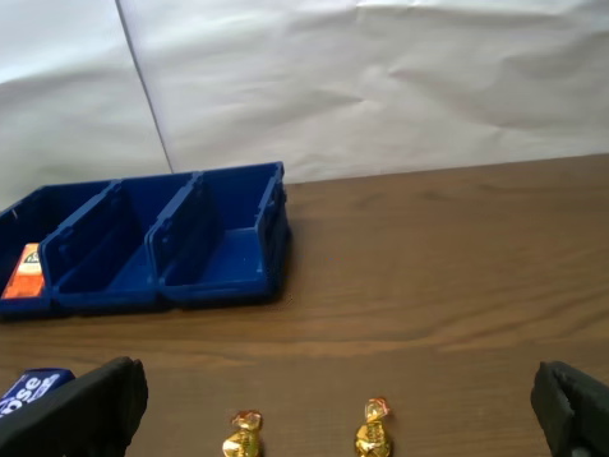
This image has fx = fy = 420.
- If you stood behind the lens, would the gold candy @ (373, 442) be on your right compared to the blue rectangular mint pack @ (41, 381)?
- Yes.
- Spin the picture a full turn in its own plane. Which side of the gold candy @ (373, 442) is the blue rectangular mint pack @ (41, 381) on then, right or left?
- Left.
